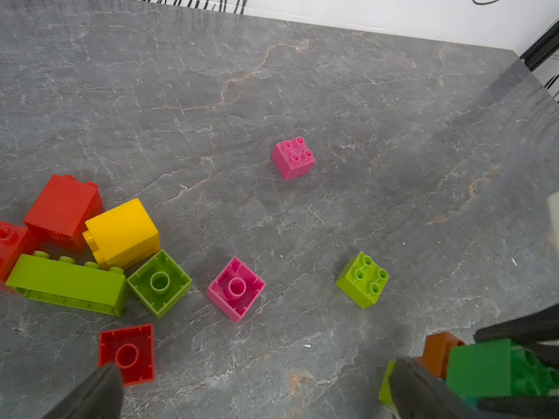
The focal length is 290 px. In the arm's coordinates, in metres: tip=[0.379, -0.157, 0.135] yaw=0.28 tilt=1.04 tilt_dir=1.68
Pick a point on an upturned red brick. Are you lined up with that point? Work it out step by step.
Upturned red brick: at (128, 352)
Spot straight below the gripper: (200, 393)
Error right in the picture ~ -0.050 m
Error up in the picture ~ 0.019 m
Picture right, in the arm's axes = (cos(yaw), sin(yaw)) = (cos(0.28), sin(0.28)) = (0.961, 0.276)
Picture up, in the arm's axes = (-sin(yaw), cos(yaw)) = (-0.276, 0.961)
Move = error right * picture right + error up * picture up = -0.050 * (0.961, 0.276) + 0.019 * (-0.276, 0.961) = (-0.053, 0.004) m
Goal = tip + move = (0.379, -0.157) + (-0.053, 0.004) = (0.326, -0.153) m
Length of the move = sqrt((-0.053)**2 + 0.004**2) = 0.053 m
Lined up (within 0.02 m)? 0.053 >= 0.02, so no
